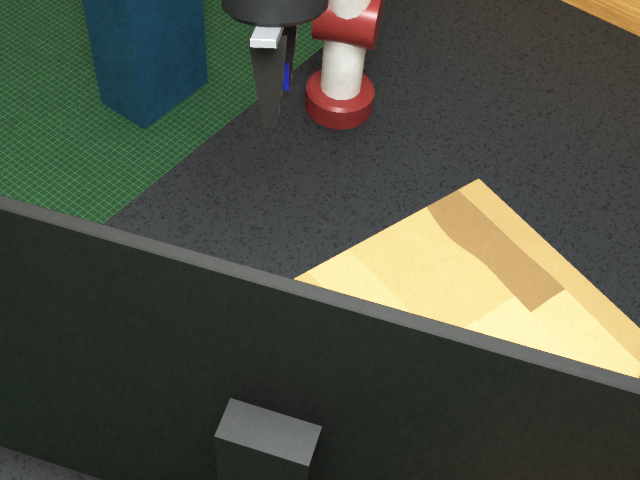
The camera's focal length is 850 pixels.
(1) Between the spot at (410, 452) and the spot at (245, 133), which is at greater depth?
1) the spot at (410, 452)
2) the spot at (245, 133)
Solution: 2
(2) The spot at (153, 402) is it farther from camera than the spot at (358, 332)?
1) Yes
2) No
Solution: 1
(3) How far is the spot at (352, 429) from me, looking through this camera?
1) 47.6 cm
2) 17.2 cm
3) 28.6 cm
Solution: 1
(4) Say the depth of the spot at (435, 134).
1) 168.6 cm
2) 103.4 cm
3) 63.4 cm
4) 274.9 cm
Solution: 2
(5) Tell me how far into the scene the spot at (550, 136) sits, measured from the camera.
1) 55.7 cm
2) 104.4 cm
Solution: 2
